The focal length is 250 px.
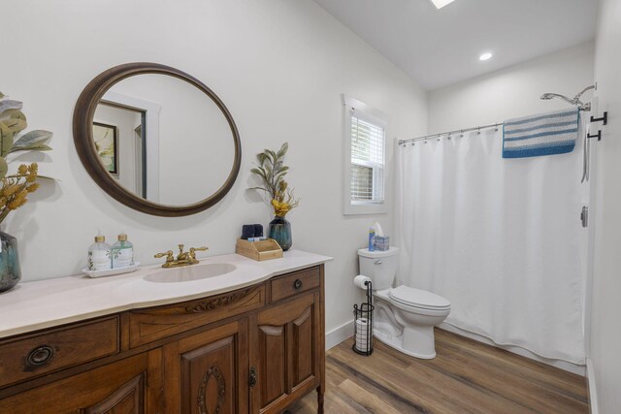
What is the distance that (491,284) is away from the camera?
7.11ft

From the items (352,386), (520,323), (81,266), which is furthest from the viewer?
(520,323)

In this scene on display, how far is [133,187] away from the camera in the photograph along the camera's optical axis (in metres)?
1.16

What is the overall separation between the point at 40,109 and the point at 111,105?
0.23 metres

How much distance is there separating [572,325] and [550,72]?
2.26 meters

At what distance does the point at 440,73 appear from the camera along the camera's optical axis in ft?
9.17

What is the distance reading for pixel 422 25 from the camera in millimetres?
2078

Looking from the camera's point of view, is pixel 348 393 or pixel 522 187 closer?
pixel 348 393

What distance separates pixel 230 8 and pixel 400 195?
2159 mm

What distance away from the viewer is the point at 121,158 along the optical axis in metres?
1.14

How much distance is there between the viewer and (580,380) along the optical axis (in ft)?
5.63

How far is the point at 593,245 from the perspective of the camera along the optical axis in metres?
1.57

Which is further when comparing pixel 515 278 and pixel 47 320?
pixel 515 278

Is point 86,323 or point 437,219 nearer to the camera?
point 86,323

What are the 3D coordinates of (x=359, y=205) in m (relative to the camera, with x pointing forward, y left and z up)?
(2.31, -0.45, 0.02)

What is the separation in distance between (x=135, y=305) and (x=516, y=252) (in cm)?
256

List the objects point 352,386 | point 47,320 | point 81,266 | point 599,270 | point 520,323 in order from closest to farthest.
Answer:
1. point 47,320
2. point 81,266
3. point 599,270
4. point 352,386
5. point 520,323

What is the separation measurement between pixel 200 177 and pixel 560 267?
255 centimetres

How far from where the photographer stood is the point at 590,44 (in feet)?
7.33

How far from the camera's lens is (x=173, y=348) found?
2.79ft

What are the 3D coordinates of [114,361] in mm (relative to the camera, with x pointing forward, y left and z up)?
(742, 572, -451)

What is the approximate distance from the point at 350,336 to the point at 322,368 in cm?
89

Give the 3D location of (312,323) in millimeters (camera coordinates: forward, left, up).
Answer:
(1354, -13, -621)
